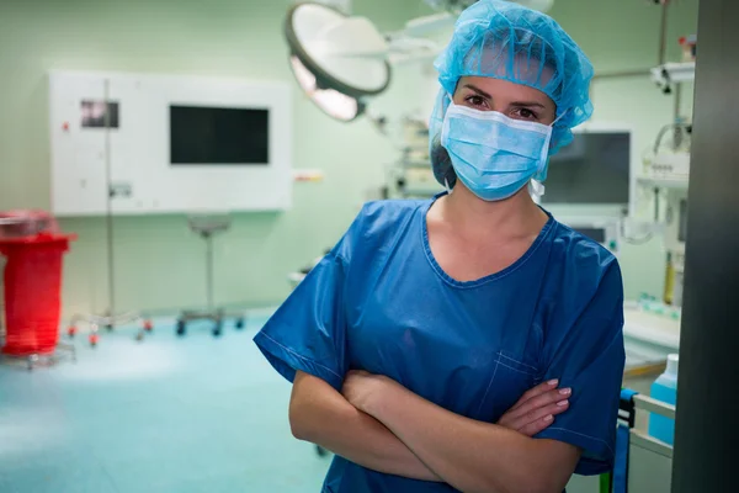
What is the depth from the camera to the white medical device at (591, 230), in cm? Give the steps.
Edges: (555, 216), (617, 251)
Actual size parallel to the image plane ≈ 32.5 cm
Size in pixels = √((617 - 555)² + (251 - 216)²) = 71 px
Focal length ≈ 740 px
Distance = focal length × actual size / size in pixels = 740 × 32.5 / 71 = 338.7 cm
